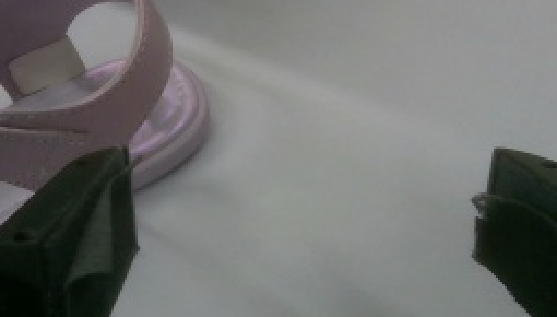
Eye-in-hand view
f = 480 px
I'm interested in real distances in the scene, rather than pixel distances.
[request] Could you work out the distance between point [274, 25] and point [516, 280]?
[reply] 15.6 centimeters
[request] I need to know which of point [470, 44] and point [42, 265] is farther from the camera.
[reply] point [470, 44]
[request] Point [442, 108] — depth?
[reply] 18.0 centimeters
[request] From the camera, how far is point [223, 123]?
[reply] 17.8 centimeters
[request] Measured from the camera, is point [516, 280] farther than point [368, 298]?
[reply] no
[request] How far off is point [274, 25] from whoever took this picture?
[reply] 21.3 centimeters
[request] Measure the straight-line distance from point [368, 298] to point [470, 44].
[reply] 12.2 centimeters
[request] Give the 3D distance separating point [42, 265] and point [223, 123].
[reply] 12.1 centimeters
